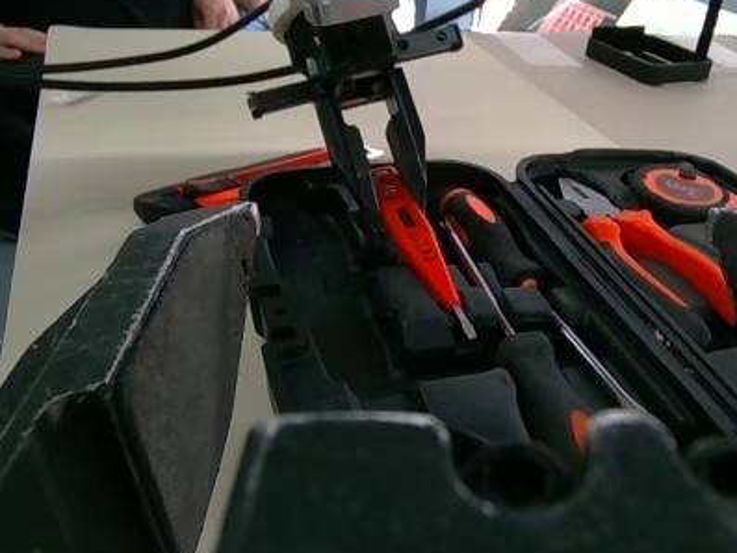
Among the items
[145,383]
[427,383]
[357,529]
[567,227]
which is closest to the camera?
[357,529]

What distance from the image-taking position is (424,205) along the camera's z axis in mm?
354

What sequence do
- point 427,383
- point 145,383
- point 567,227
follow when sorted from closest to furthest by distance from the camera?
point 145,383 < point 427,383 < point 567,227

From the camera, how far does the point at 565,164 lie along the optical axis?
16.78 inches

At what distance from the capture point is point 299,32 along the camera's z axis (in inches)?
12.76

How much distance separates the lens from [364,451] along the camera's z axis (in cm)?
5.1

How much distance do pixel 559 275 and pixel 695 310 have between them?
0.194 feet

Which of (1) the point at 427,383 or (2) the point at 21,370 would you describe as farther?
(1) the point at 427,383

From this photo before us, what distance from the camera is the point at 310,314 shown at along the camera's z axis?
0.316 meters

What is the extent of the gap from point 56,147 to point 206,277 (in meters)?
0.408

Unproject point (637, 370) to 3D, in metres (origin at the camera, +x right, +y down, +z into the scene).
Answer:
(0.101, 0.035, 0.271)

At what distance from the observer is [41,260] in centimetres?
35.4

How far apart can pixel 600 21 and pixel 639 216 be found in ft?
2.430

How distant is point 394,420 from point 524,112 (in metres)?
0.557

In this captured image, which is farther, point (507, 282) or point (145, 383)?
point (507, 282)

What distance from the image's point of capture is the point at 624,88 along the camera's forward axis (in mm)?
654

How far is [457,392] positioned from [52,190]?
261 millimetres

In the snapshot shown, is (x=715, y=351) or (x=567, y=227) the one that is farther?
(x=567, y=227)

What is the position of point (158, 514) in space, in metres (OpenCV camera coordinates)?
(-0.018, 0.021, 0.068)

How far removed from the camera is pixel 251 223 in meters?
0.105

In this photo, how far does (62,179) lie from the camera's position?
41.4 centimetres

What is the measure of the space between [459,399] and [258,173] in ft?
0.608

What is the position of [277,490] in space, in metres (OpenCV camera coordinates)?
(-0.006, 0.013, 0.049)
